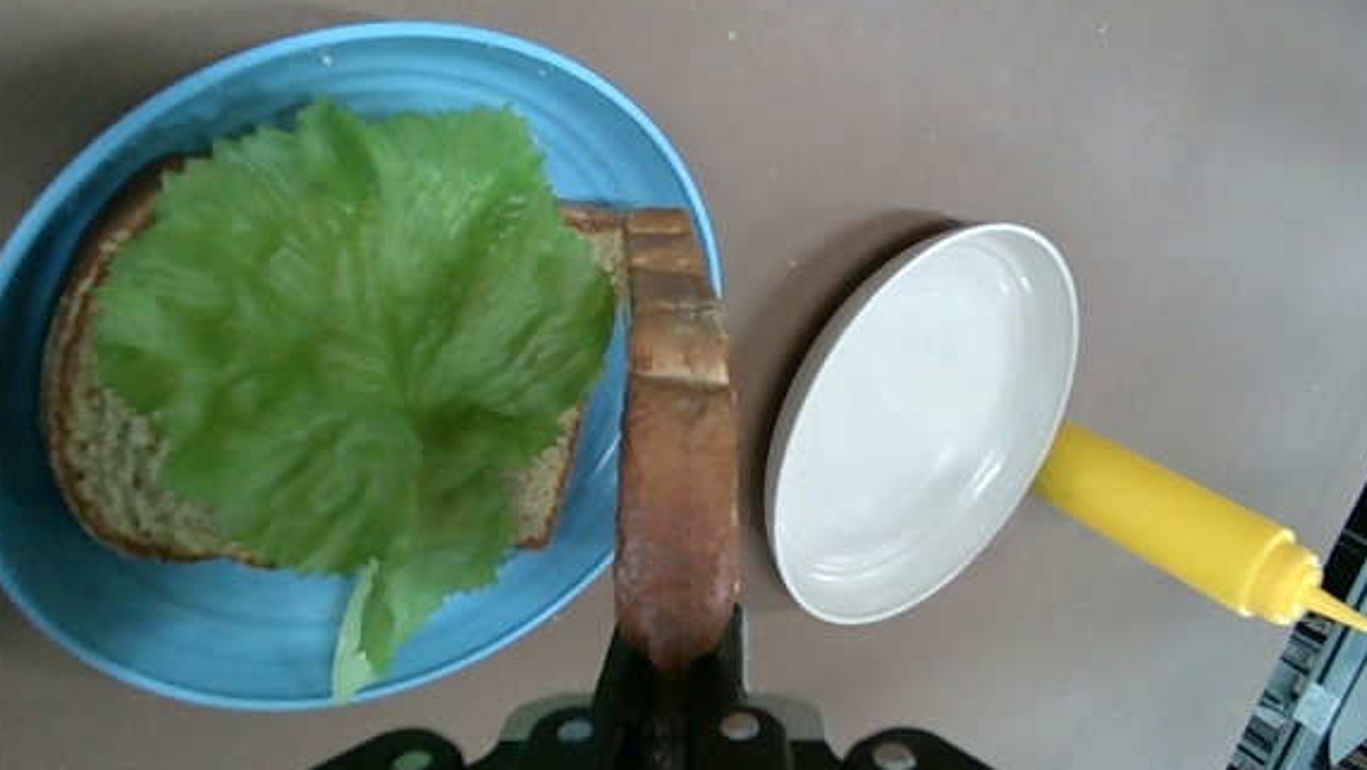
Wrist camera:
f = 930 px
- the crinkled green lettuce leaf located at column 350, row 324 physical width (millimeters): 117
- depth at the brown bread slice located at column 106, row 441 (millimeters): 217
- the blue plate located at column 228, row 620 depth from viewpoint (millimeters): 260
